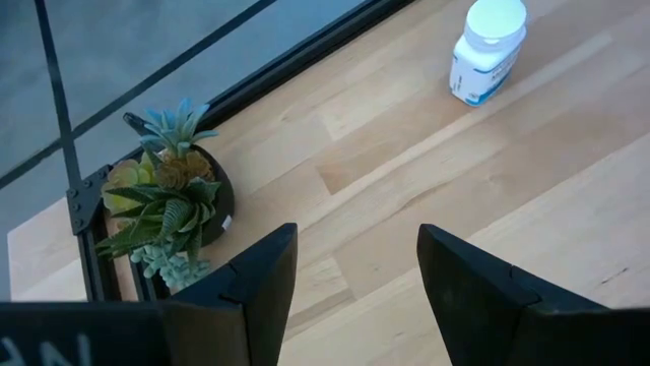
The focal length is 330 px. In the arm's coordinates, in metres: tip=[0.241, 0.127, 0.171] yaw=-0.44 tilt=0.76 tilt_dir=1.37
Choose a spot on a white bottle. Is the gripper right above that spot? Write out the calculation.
White bottle: at (489, 45)
Going straight down, the gripper lands at: (388, 288)
Offset right in the picture ≈ 0.088 m
Offset up in the picture ≈ 0.160 m
Picture right, in the arm's axes = (cos(yaw), sin(yaw)) = (cos(-0.44), sin(-0.44)) = (0.905, -0.426)
Picture up, in the arm's axes = (-sin(yaw), cos(yaw)) = (0.426, 0.905)
Move = offset right × picture right + offset up × picture up = 0.088 × (0.905, -0.426) + 0.160 × (0.426, 0.905) = (0.148, 0.107) m
Goal = tip + move = (0.241, 0.127) + (0.148, 0.107) = (0.389, 0.234) m
Length of the move = √(0.148² + 0.107²) = 0.183 m
Lined up (within 0.02 m)? 0.183 ≥ 0.02, so no
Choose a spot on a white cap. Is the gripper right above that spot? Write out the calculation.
White cap: at (495, 23)
Going straight down, the gripper lands at: (388, 288)
Offset right in the picture ≈ 0.093 m
Offset up in the picture ≈ 0.172 m
Picture right, in the arm's axes = (cos(yaw), sin(yaw)) = (cos(-0.44), sin(-0.44)) = (0.905, -0.426)
Picture up, in the arm's axes = (-sin(yaw), cos(yaw)) = (0.426, 0.905)
Move = offset right × picture right + offset up × picture up = 0.093 × (0.905, -0.426) + 0.172 × (0.426, 0.905) = (0.157, 0.116) m
Goal = tip + move = (0.241, 0.127) + (0.157, 0.116) = (0.398, 0.243) m
Length of the move = √(0.157² + 0.116²) = 0.195 m
Lined up (within 0.02 m)? 0.195 ≥ 0.02, so no
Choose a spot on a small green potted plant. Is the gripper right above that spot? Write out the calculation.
Small green potted plant: at (166, 191)
Going straight down, the gripper lands at: (388, 288)
Offset right in the picture ≈ -0.155 m
Offset up in the picture ≈ 0.065 m
Picture right, in the arm's axes = (cos(yaw), sin(yaw)) = (cos(-0.44), sin(-0.44)) = (0.905, -0.426)
Picture up, in the arm's axes = (-sin(yaw), cos(yaw)) = (0.426, 0.905)
Move = offset right × picture right + offset up × picture up = -0.155 × (0.905, -0.426) + 0.065 × (0.426, 0.905) = (-0.113, 0.125) m
Goal = tip + move = (0.241, 0.127) + (-0.113, 0.125) = (0.128, 0.252) m
Length of the move = √((-0.113)² + 0.125²) = 0.169 m
Lined up (within 0.02 m)? 0.169 ≥ 0.02, so no
